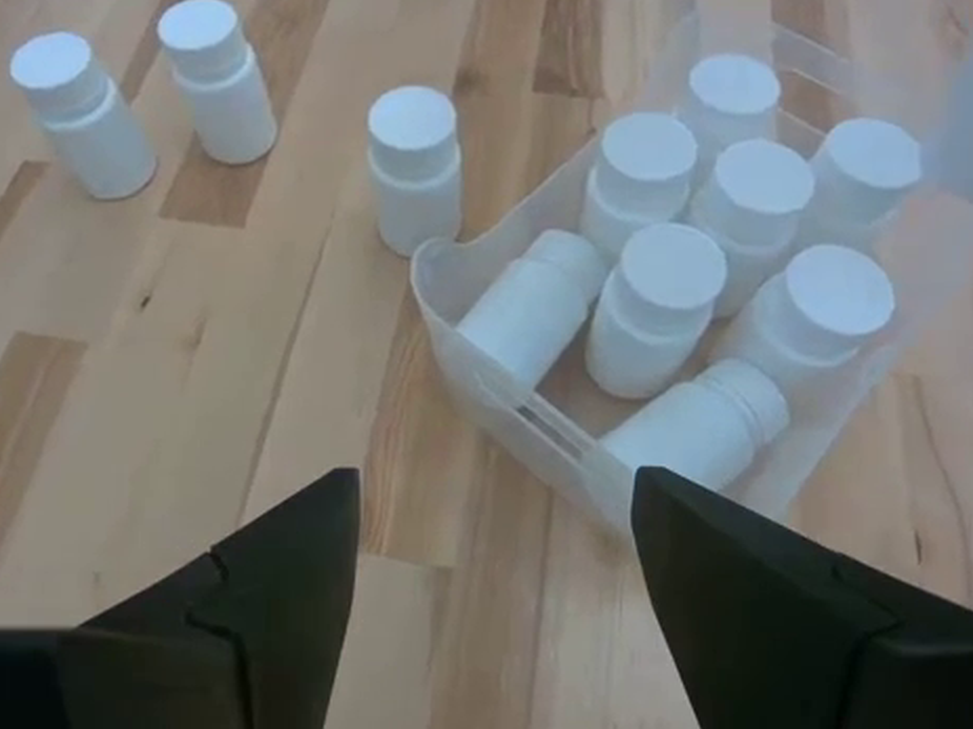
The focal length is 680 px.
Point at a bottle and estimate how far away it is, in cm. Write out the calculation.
Location: (83, 112)
Endpoints: (49, 136), (118, 95)
Size in pixels = sqrt((118 - 49)^2 + (136 - 95)^2) = 80 px
Physical size: about 3.6 cm
Distance from the camera = focal length * physical size / size in pixels = 680 * 3.6 / 80 = 30.6 cm
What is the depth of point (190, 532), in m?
0.273
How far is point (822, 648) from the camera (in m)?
0.062
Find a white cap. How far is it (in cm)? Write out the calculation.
Location: (415, 118)
Endpoints: (412, 87), (412, 179)
Size in pixels = 179 - 87 = 92 px
Physical size: about 3.9 cm
Distance from the camera = focal length * physical size / size in pixels = 680 * 3.9 / 92 = 28.8 cm
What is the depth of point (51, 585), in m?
0.265
